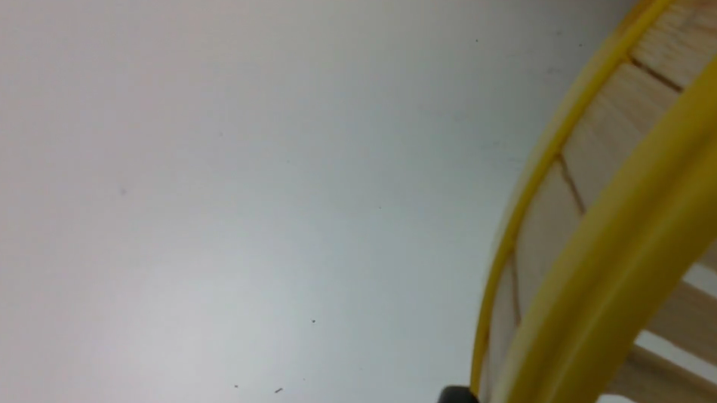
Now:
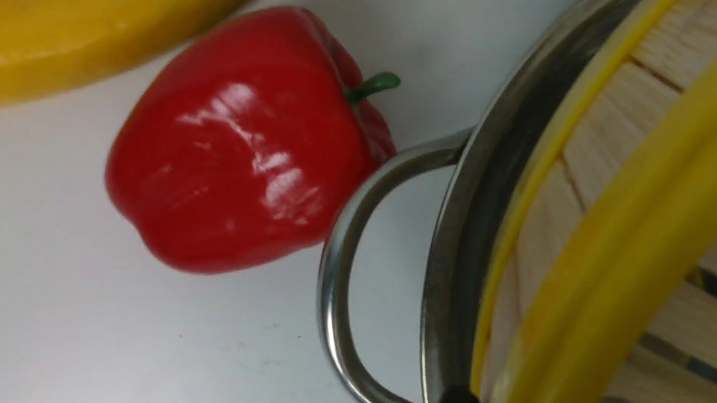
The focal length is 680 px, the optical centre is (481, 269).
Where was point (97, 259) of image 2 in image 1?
out of view
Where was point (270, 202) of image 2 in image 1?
out of view
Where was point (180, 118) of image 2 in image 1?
out of view
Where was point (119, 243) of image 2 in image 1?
out of view
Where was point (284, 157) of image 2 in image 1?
out of view
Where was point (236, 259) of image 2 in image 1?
out of view
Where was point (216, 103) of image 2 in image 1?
out of view
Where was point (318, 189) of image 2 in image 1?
out of view
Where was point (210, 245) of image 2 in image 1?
out of view
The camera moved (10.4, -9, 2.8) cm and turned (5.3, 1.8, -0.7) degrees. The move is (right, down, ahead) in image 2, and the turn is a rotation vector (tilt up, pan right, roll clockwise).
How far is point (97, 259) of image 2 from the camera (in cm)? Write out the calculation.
Match in image 1: out of view, so can't triangulate
Estimated depth ≈ 23.4 cm
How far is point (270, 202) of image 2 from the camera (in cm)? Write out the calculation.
Match in image 1: out of view, so can't triangulate
Estimated depth ≈ 19.6 cm
